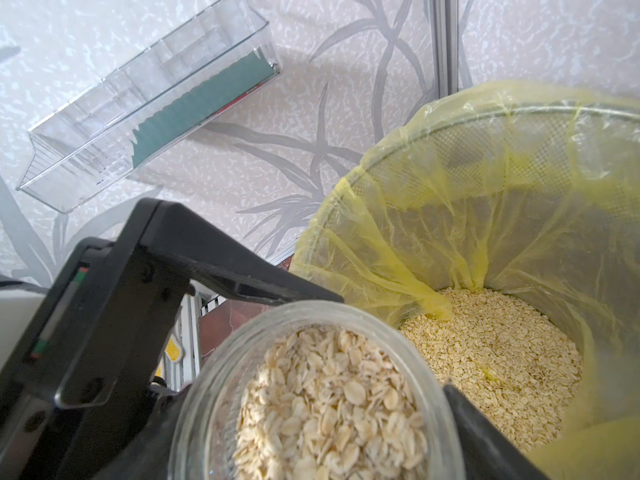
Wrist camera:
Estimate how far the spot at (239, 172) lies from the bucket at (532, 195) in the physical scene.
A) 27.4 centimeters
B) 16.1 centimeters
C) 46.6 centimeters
C)
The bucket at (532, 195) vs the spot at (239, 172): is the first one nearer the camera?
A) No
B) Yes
B)
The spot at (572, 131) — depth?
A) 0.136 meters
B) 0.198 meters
B)
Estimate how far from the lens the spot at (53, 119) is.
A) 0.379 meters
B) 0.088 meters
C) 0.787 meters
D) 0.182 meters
A)
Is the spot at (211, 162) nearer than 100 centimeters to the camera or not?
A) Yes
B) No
A)
